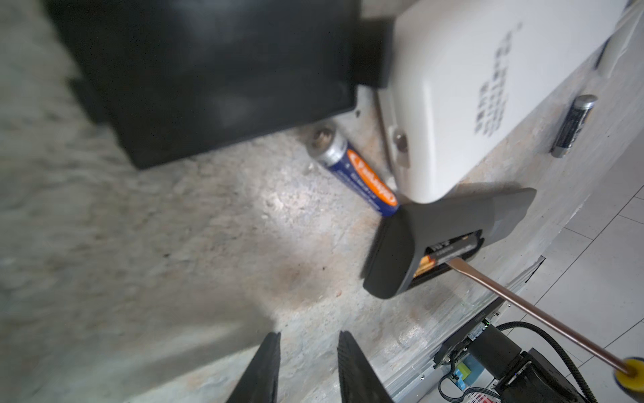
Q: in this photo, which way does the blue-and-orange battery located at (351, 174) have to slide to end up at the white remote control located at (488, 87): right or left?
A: right
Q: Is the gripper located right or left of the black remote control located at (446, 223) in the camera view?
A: left
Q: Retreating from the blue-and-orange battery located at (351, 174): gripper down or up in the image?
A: down
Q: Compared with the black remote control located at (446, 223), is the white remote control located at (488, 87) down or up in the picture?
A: up
